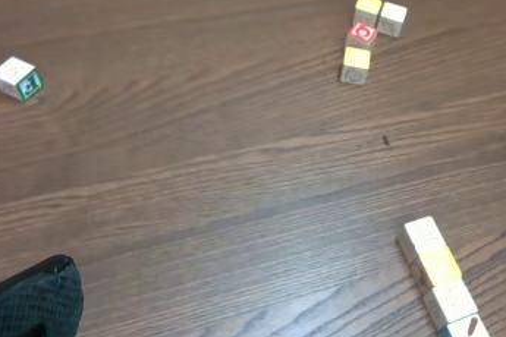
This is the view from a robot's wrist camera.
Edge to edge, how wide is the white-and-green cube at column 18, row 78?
Close to 4.3 centimeters.
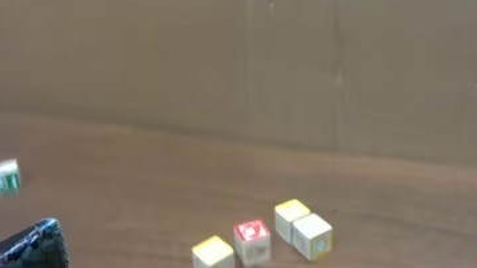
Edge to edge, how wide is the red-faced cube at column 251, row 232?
Close to 3.5 centimeters.
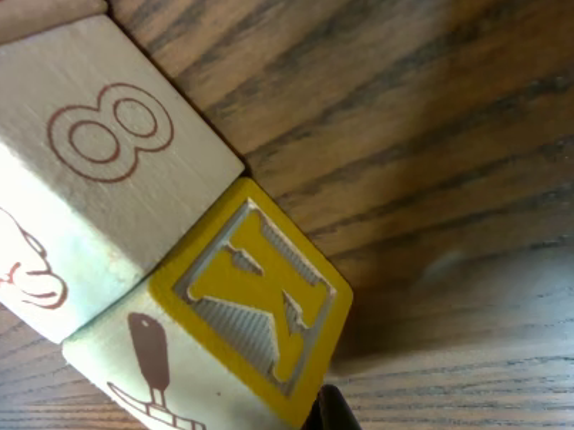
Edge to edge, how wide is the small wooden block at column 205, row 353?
Close to 4.0 centimeters.
